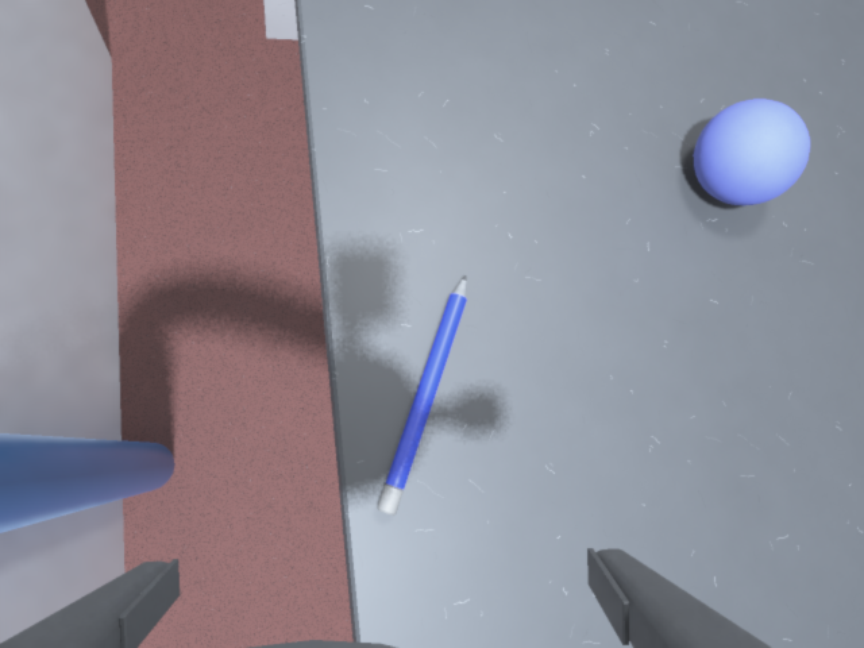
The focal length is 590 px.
What's the lateral misalignment of the ball at 751,151 relative to the jaws? Spell it out. Answer: right: twenty-one centimetres
What do the fingertips have to move, sideways, up/down and forward/back, to reach the pen at 423,401? Spell it out. Answer: right: one centimetre / up: zero centimetres / forward: nineteen centimetres
Is the closest approach of the TCP's axis to the spot at 452,566 within 4 centimetres? (Y/N) Answer: N
In the gripper's frame, what's the up/down move from the current aim to the spot at 515,182? Spell it out. Answer: up: fourteen centimetres
In image terms, is the spot at 517,189 left of the end effector? (Y/N) Answer: N
How far up or down in the gripper frame must the TCP shift to be aligned with the ball at 751,151? Spell it out. Answer: up: fifteen centimetres
